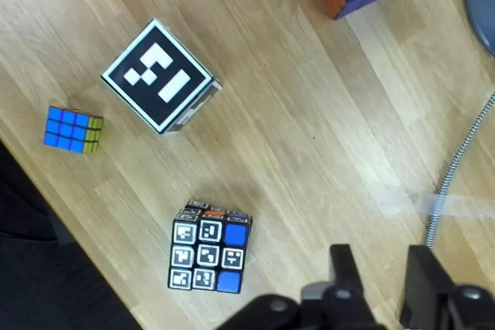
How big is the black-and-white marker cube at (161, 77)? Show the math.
Real span ≈ 5.4 cm
Edges: (132, 108), (188, 51)
Span in the image = sqrt((188 - 132)^2 + (108 - 51)^2) = 80 px
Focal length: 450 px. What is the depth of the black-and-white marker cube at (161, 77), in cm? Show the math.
Distance from the camera = focal length * real span / span in the image = 450 * 5.4 / 80 = 30.4 cm
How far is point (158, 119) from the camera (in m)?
0.310
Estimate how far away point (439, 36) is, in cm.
36.3
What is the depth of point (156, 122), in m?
0.310
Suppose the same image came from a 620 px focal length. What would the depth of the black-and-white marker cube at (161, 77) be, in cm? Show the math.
Distance from the camera = focal length * real span / span in the image = 620 * 5.4 / 80 = 41.9 cm
